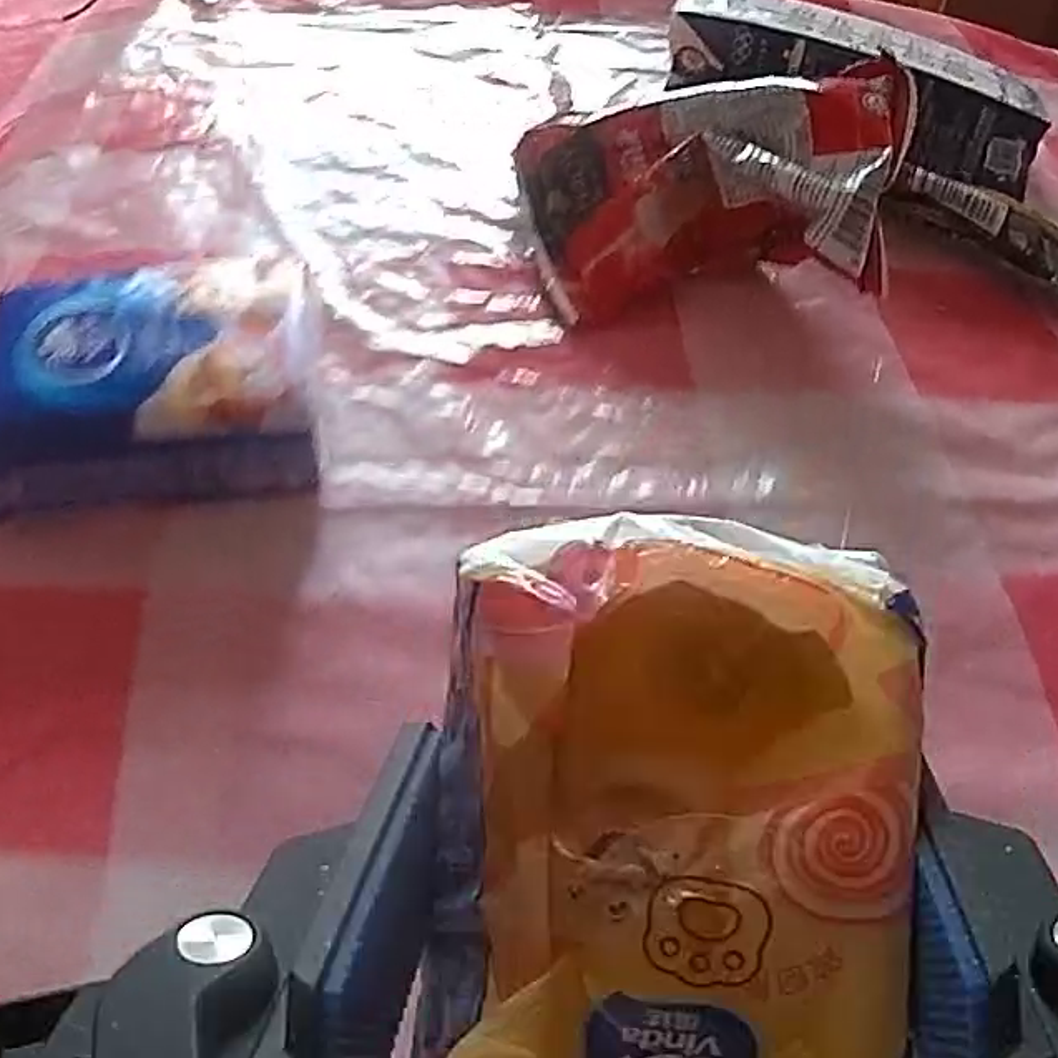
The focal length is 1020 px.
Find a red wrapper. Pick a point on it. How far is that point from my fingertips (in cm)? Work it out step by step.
Where the fingertips would meet: pixel (652, 751), depth ~ 13.1 cm
Red wrapper: pixel (655, 191), depth ~ 24.6 cm
Forward = object depth - fingertip depth = 24.6 - 13.1 = 11.5 cm
Right of the fingertips ~ 0.1 cm
Down from the fingertips ~ -10.8 cm
Total distance = sqrt(forward**2 + right**2 + down**2) = sqrt(11.5**2 + 0.1**2 + (-10.8)**2) = 15.8 cm
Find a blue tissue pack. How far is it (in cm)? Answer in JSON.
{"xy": [130, 386], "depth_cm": 17.1}
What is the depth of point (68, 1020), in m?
0.068
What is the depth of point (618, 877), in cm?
9.3
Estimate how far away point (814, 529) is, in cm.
20.9
